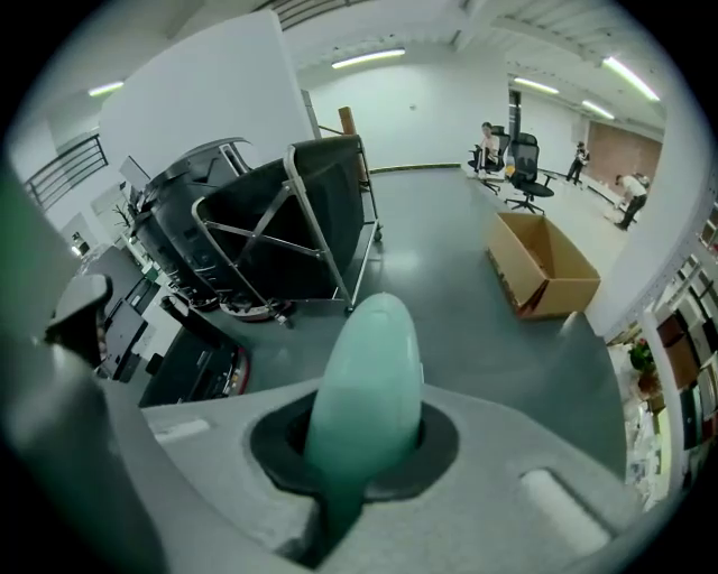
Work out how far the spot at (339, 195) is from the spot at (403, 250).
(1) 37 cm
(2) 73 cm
2
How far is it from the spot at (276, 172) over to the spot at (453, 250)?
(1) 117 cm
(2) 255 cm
1
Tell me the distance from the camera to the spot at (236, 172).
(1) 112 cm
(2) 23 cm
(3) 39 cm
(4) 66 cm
4
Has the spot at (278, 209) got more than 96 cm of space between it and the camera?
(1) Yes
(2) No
2
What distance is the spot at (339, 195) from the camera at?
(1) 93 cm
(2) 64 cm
2
